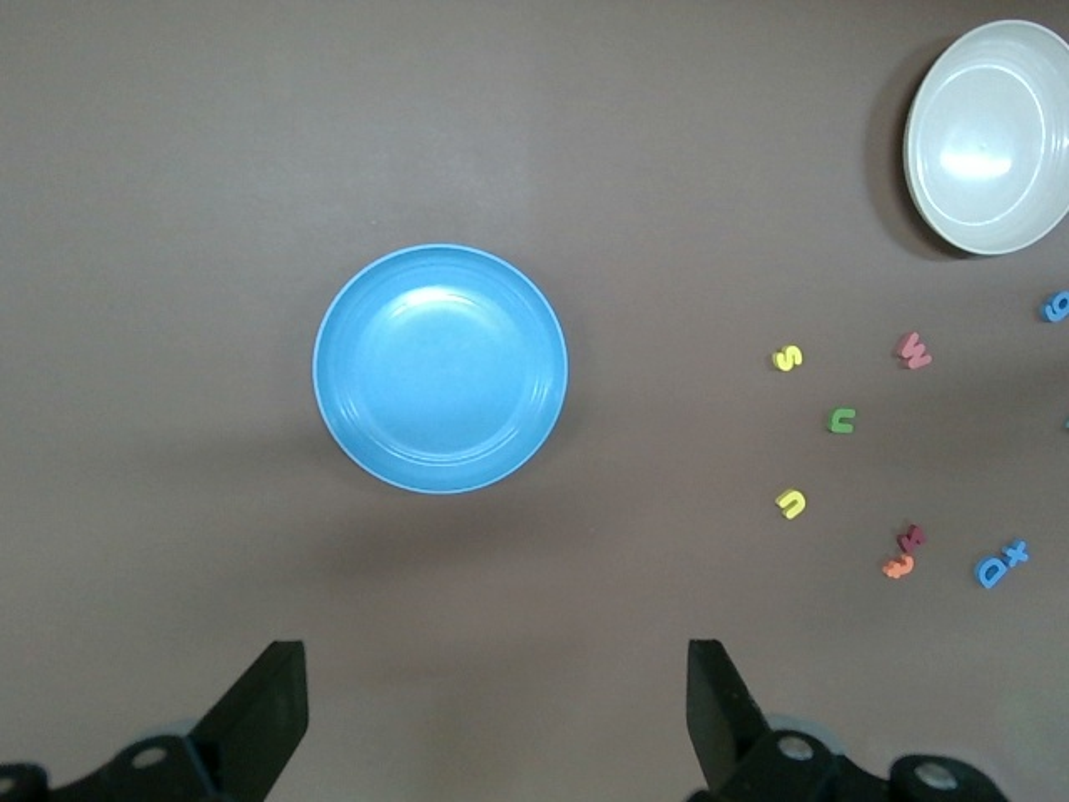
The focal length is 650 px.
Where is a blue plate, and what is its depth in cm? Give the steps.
Location: (441, 370)
Edges: (326, 312), (553, 426)
Size in the image = sqrt((553 - 326)^2 + (426 - 312)^2) = 254 px
Physical size: about 19.8 cm
Depth = focal length * physical size / size in the image = 650 * 19.8 / 254 = 50.7 cm
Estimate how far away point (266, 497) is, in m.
0.520
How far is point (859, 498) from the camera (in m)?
0.639
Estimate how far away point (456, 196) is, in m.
0.510
